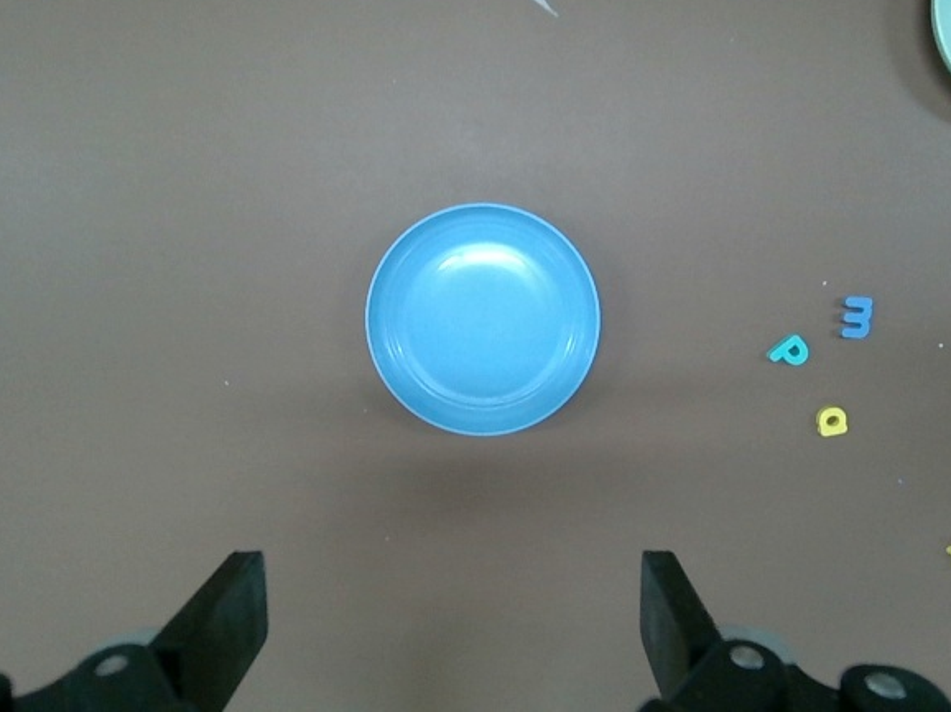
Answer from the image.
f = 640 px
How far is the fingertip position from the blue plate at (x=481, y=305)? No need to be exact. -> 40 centimeters
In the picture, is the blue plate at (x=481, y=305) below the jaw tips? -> no
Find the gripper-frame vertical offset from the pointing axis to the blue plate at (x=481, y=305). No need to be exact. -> 4 centimeters up
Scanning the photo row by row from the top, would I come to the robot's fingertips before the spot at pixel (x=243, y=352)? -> no
